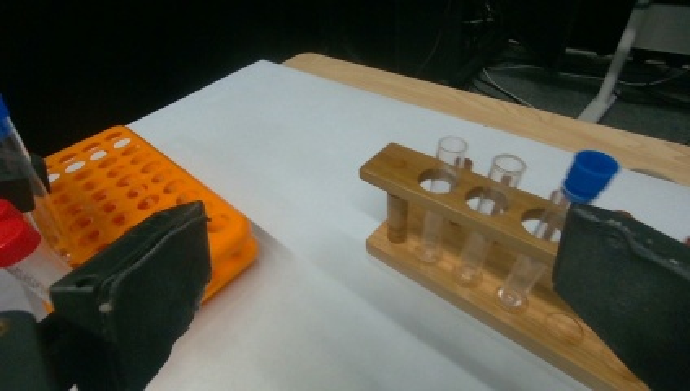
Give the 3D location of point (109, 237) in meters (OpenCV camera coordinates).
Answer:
(-0.168, 0.030, 0.252)

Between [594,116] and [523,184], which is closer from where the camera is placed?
[523,184]

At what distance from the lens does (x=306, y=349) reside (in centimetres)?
22.6

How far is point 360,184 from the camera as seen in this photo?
0.339 m

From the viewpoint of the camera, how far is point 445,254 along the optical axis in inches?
9.83

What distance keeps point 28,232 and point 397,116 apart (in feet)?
1.153

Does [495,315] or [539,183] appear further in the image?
[539,183]

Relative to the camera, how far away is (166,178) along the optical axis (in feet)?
1.009

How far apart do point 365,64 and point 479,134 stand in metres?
1.360

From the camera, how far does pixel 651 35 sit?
1.273 m

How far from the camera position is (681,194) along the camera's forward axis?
28.5cm

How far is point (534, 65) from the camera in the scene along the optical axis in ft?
6.004

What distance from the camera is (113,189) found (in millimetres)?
293

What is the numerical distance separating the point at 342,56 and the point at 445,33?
44.8cm

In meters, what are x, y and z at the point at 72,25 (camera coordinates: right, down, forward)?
(-0.656, -0.409, 0.847)

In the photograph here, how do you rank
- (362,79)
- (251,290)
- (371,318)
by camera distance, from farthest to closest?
(362,79), (251,290), (371,318)

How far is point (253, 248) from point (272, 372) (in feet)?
0.290
